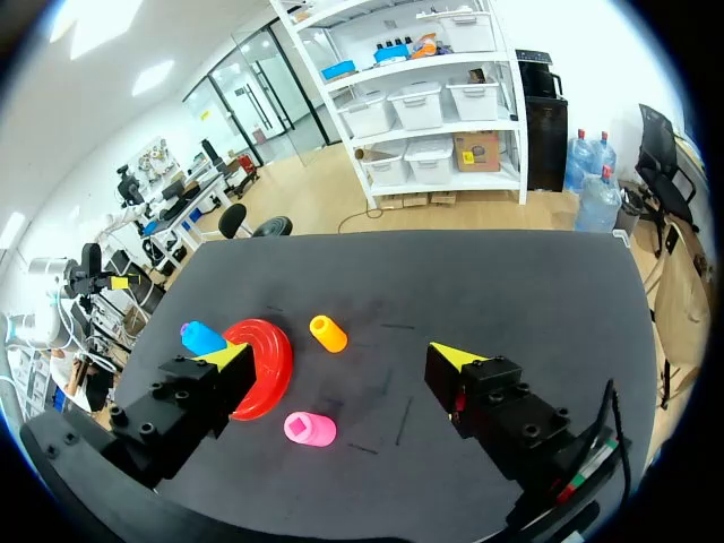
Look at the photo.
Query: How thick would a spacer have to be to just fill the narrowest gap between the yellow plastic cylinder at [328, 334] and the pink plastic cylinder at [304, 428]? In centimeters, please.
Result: 8.9 cm
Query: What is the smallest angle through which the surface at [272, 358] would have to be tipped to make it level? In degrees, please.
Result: 1 deg
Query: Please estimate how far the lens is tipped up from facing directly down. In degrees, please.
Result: 45 deg
